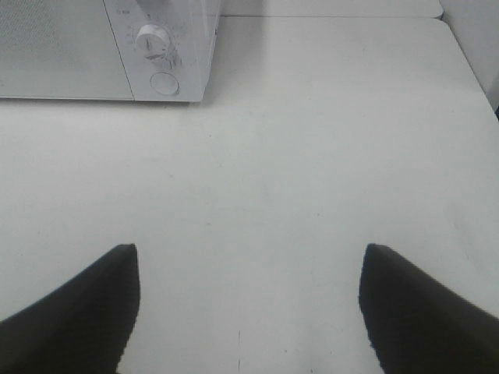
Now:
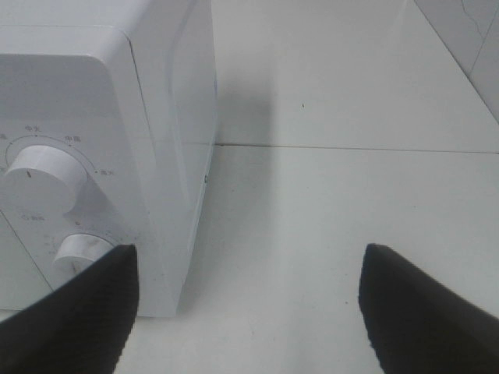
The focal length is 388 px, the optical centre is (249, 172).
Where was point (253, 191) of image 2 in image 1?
[250, 43]
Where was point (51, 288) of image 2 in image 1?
[126, 75]
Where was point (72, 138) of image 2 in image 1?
out of view
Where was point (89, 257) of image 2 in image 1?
[156, 34]
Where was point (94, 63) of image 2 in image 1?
out of view
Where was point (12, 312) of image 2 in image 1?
[96, 104]
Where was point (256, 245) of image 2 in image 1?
[252, 73]
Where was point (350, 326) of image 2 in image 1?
[311, 110]
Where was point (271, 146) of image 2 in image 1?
[263, 16]
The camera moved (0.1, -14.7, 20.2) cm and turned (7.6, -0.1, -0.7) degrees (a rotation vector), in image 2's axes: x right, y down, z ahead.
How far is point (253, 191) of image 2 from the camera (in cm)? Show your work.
Match in image 1: (250, 43)
Lens distortion: small
Corrected for the turn = (250, 43) rotated by (-7.6, 0.1, 0.7) degrees = (252, 98)
Parallax in y = 98 - 191 = -93 px
Pixels from centre = 98 - 172 = -74 px
Depth = (focal length · move down - pixels from centre · move ahead) / parallax = (388 · (-14.7) - (-74) · 20.2) / (-93) = (-5703.6 - (-1494.8)) / (-93) = -4208.8 / (-93) = 45.3 cm
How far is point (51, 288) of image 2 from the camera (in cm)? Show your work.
Match in image 1: (126, 75)
Lens distortion: small
Corrected for the turn = (126, 75) rotated by (-7.6, 0.1, 0.7) degrees = (131, 127)
Parallax in y = 127 - 288 = -161 px
Pixels from centre = 127 - 172 = -45 px
Depth = (focal length · move down - pixels from centre · move ahead) / parallax = (388 · (-14.7) - (-45) · 20.2) / (-161) = (-5703.6 - (-909)) / (-161) = -4794.6 / (-161) = 29.8 cm
